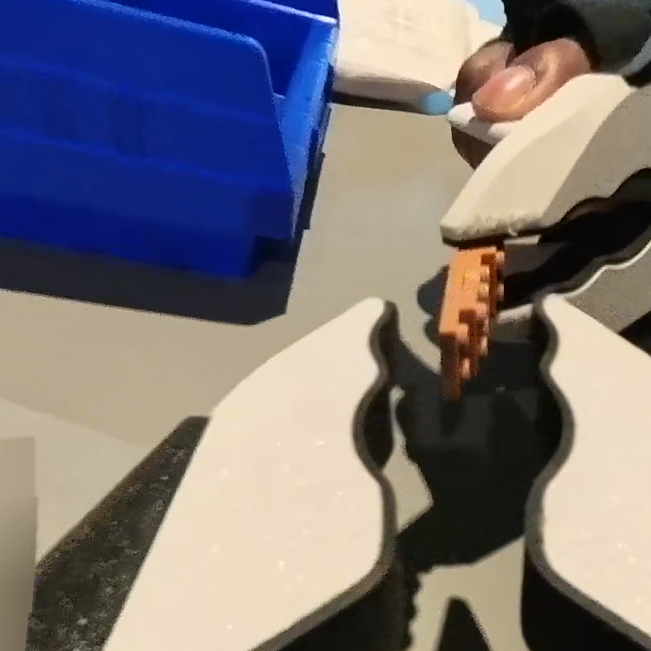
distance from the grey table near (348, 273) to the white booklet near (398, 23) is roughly 23.5 cm
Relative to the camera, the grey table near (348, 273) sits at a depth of 30.4 cm.
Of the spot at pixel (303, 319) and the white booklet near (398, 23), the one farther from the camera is the white booklet near (398, 23).
